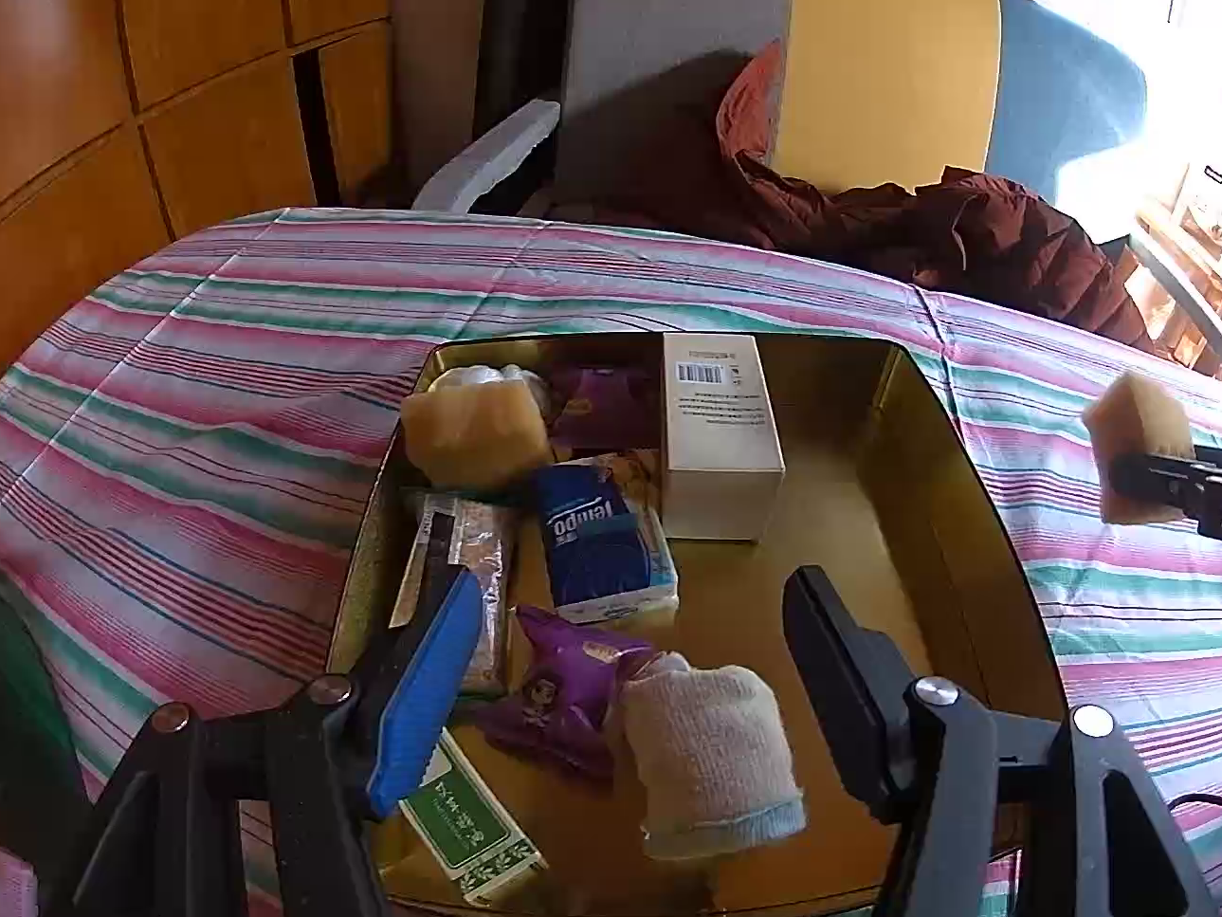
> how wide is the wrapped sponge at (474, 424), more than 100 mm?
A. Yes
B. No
B. No
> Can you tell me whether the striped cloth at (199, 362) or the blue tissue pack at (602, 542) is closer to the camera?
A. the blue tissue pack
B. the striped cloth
A. the blue tissue pack
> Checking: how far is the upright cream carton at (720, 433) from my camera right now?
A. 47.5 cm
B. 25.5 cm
B. 25.5 cm
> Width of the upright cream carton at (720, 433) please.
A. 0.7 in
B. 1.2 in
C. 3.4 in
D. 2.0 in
D. 2.0 in
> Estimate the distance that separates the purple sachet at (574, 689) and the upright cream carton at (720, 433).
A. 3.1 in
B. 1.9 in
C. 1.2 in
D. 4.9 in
D. 4.9 in
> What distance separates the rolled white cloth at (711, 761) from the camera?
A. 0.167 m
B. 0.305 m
A. 0.167 m
